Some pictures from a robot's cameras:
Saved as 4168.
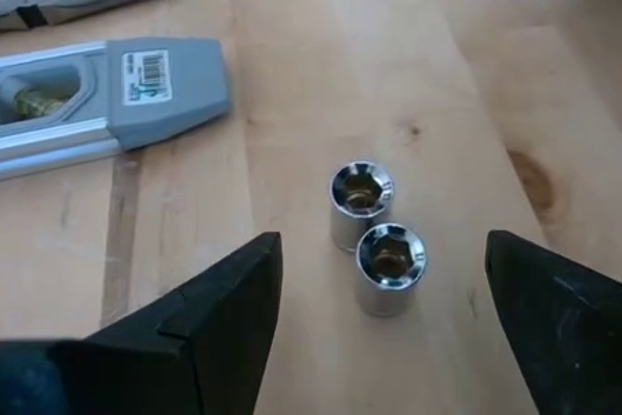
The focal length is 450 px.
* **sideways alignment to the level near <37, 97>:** Left 4.4 inches
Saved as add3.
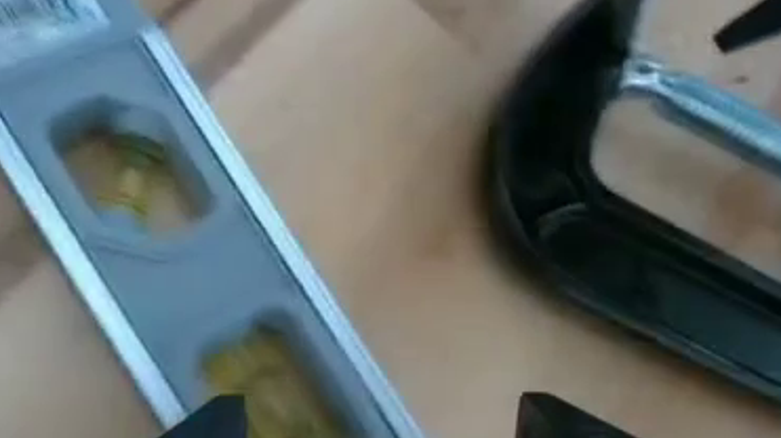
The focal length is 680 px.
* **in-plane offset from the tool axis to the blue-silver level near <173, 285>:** Left 1.5 inches / up 0.6 inches
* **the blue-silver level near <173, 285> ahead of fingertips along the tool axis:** 0.9 inches
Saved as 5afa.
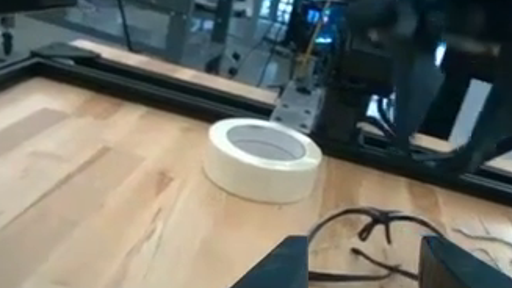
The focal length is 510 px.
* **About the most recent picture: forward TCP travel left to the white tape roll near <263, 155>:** 15.5 inches
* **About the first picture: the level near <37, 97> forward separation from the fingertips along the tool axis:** 2.0 inches
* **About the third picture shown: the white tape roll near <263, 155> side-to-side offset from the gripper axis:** Left 2.9 inches
